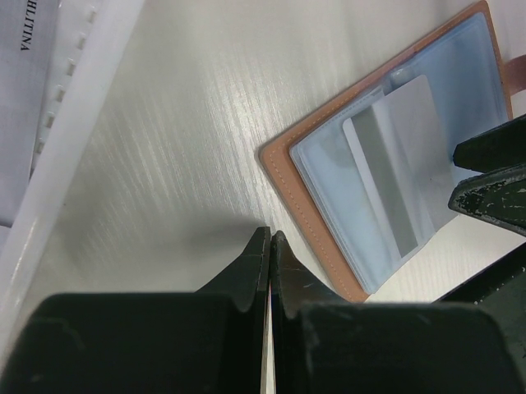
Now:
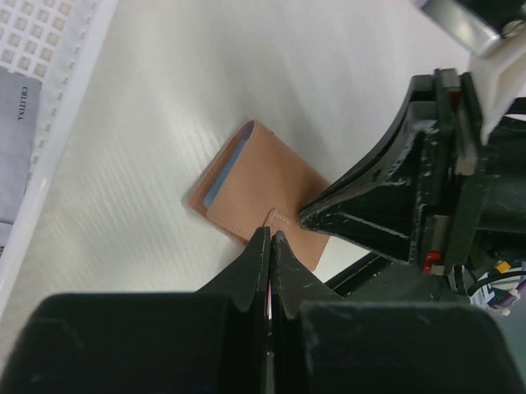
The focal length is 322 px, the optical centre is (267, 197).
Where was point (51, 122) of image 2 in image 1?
[76, 61]
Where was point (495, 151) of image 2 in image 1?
moved
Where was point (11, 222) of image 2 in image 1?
[10, 224]
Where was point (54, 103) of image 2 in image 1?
[82, 29]
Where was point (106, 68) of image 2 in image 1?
out of view
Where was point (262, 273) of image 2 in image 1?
on the gripper
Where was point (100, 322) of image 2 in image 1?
on the gripper
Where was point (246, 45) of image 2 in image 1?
out of view
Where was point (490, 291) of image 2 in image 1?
out of view
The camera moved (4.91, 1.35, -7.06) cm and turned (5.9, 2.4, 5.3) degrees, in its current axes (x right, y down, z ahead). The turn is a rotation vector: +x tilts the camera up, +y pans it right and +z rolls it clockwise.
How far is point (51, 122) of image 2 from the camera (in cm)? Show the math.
Same point in image 1: (76, 61)
Lens distortion: small
Corrected for the turn = (76, 61) rotated by (-5.9, -2.4, -5.3) degrees = (54, 114)
Parallax in y = 114 - 122 = -8 px, too small to triangulate
Depth ~ 18.2 cm
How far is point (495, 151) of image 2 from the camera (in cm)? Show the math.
Same point in image 1: it moved, so can't triangulate
Depth ~ 12.8 cm
